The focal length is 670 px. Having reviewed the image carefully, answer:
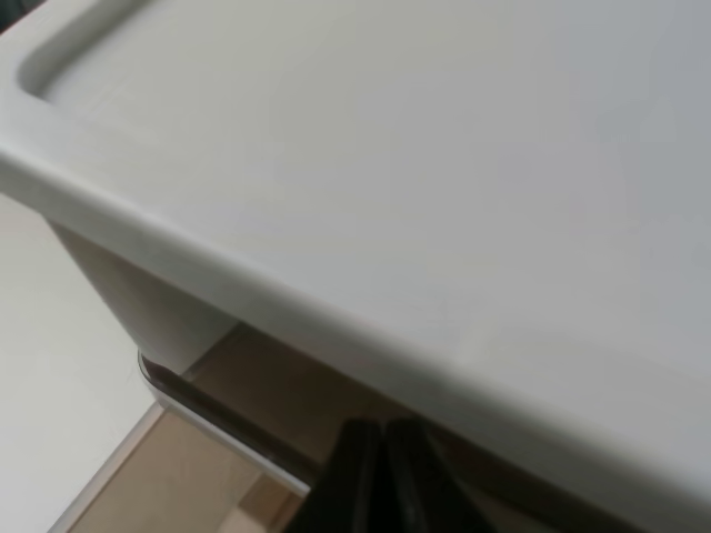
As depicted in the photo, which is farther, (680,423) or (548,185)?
(548,185)

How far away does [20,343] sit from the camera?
1.527 ft

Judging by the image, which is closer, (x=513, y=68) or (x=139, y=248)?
(x=139, y=248)

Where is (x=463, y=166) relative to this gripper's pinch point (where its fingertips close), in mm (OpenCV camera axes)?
(15, -50, 2)

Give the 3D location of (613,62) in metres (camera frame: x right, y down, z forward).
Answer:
(0.053, -0.042, 0.137)

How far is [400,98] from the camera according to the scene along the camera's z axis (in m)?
0.13

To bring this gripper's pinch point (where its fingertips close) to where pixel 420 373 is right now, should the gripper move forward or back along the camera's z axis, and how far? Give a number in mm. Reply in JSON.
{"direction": "back", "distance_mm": 26}

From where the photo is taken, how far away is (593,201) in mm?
117

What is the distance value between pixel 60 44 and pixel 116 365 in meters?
0.33

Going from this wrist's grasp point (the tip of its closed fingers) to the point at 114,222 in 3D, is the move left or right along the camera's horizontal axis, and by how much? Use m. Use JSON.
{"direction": "left", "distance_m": 0.045}

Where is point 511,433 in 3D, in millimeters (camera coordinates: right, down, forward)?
(22, 22, 92)

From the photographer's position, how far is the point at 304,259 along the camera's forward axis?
0.10m

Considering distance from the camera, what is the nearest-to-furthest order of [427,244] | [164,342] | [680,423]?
[680,423]
[427,244]
[164,342]

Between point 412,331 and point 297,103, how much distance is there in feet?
0.19

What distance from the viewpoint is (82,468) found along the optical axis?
0.40 m

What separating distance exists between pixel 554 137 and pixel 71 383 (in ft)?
1.29

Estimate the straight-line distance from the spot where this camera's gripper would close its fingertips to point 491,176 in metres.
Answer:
0.05

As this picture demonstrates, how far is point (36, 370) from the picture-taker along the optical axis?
44.8cm

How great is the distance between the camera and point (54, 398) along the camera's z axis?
431 millimetres

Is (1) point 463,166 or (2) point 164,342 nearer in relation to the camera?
(1) point 463,166

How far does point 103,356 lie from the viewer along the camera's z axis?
445 millimetres

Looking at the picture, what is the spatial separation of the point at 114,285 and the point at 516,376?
0.11 meters

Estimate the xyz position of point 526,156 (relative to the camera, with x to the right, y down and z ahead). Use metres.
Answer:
(0.032, -0.021, 0.123)

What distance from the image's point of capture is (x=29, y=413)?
42.7cm

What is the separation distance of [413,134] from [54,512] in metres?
0.35

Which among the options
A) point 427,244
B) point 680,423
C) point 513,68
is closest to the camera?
point 680,423
